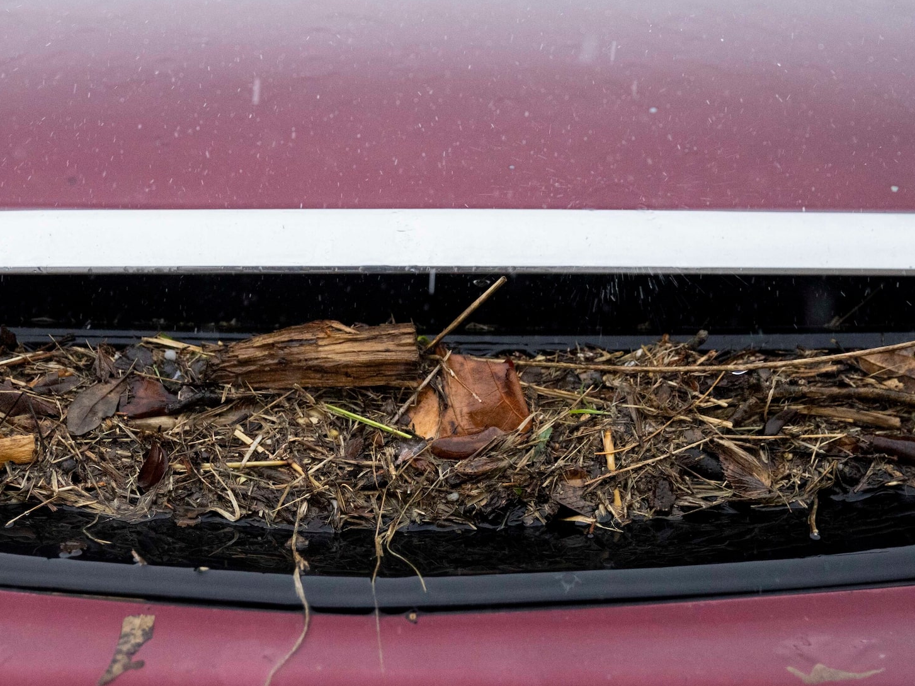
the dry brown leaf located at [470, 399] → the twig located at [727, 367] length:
91 mm.
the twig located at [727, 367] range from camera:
612 mm.
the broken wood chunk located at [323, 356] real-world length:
72 mm.
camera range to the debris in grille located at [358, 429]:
616 mm.
